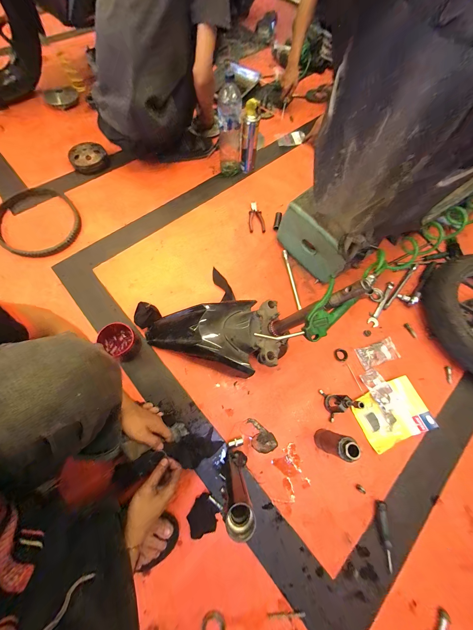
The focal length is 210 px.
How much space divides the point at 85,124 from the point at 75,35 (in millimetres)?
945

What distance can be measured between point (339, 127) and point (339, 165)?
0.079 meters

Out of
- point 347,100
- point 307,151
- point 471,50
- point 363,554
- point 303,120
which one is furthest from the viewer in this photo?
point 303,120

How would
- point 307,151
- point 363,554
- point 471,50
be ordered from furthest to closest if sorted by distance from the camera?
point 307,151 > point 363,554 > point 471,50

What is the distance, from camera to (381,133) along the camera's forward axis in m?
0.471

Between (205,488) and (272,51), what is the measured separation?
2447 mm

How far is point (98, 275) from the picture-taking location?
77.4 cm

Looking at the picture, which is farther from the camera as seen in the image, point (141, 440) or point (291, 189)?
point (291, 189)

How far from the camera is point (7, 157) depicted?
43.80 inches

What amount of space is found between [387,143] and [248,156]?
638mm

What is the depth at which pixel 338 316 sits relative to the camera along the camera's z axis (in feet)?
1.342

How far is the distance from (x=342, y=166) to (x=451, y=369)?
0.725 m

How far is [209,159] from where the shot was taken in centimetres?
102.0

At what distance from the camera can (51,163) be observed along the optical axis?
1.151m

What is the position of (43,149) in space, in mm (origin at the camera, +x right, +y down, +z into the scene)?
(-1017, -870, 1122)

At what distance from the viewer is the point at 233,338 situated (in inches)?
22.73

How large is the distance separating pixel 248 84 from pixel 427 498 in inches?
82.23

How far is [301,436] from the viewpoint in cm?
61.2

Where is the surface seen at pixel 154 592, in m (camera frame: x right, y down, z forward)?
(-0.183, 0.620, 0.475)

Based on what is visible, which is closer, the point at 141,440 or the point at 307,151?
the point at 141,440

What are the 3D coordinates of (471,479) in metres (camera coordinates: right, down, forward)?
(0.808, 0.565, 0.732)

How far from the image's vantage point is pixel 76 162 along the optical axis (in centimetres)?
95.0

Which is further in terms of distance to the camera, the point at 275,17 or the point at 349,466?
the point at 275,17
